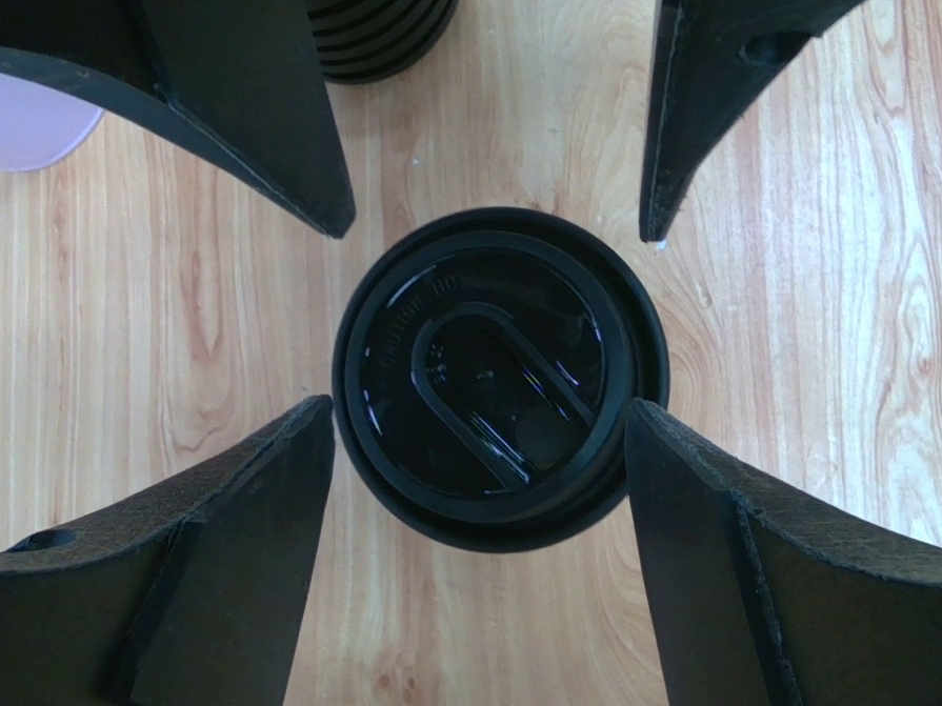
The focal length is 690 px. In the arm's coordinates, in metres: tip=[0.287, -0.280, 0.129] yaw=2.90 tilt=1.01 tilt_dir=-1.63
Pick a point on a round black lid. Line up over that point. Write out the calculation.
Round black lid: at (499, 378)
Where the gripper would land: (490, 419)
Offset right in the picture ≈ 0.002 m
Offset up in the picture ≈ 0.010 m
Picture right, in the arm's axes = (cos(yaw), sin(yaw)) = (cos(2.90), sin(2.90)) = (-0.971, 0.239)
Picture up, in the arm's axes = (-sin(yaw), cos(yaw)) = (-0.239, -0.971)
Move = offset right × picture right + offset up × picture up = 0.002 × (-0.971, 0.239) + 0.010 × (-0.239, -0.971) = (-0.004, -0.009) m
Goal = tip + move = (0.287, -0.280) + (-0.004, -0.009) = (0.283, -0.289) m
Length of the move = √((-0.004)² + (-0.009)²) = 0.010 m
Lined up before moving (within 0.02 m)? 0.010 < 0.02, so yes
